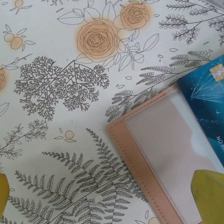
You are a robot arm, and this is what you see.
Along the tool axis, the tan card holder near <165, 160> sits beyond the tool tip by 2.0 inches.
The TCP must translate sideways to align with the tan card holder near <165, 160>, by 2.2 inches to the right.
